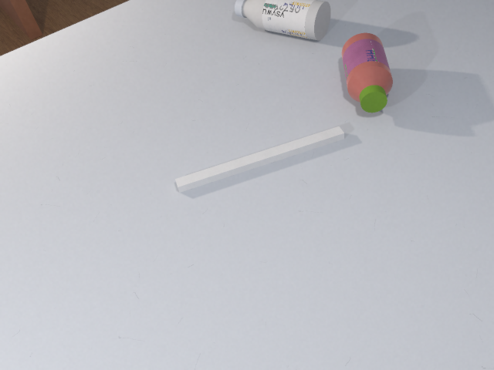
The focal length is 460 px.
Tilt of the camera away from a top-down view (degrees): 43
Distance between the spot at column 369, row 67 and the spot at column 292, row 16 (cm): 18
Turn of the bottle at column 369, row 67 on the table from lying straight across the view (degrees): 87
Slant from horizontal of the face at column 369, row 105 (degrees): 90
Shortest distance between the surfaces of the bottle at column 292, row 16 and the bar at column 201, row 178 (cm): 19
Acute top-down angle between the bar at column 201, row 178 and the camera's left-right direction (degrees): 18
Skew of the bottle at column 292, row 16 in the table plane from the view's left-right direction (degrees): 33
